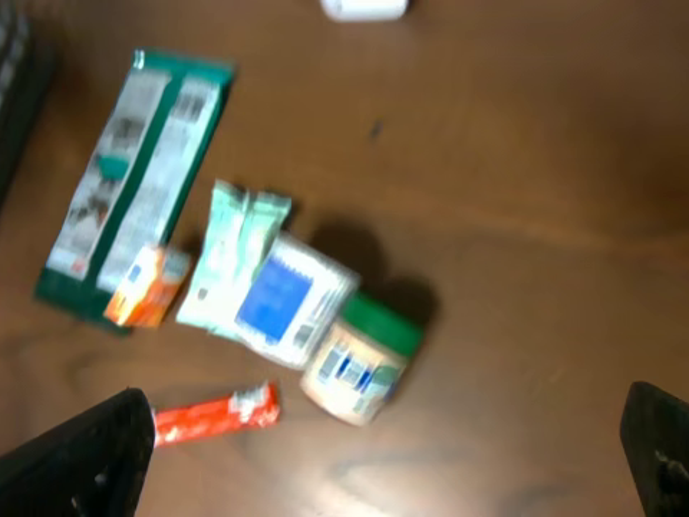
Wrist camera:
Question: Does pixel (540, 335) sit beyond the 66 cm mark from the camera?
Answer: No

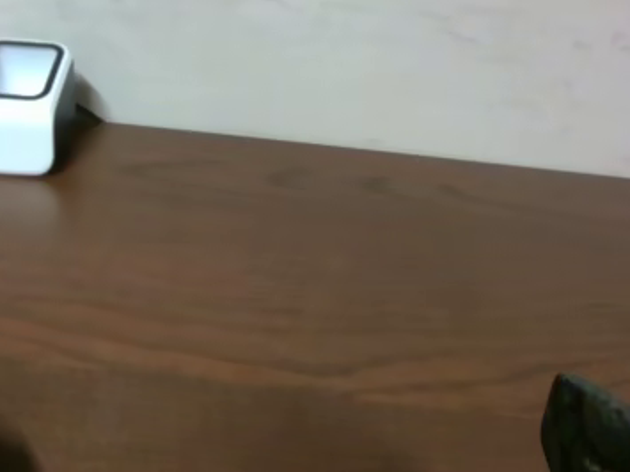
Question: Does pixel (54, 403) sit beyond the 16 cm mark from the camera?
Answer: Yes

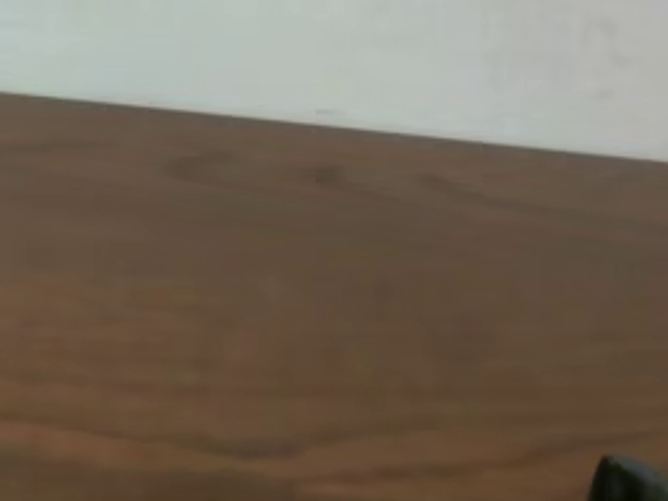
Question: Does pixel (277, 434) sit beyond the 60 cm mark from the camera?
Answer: No

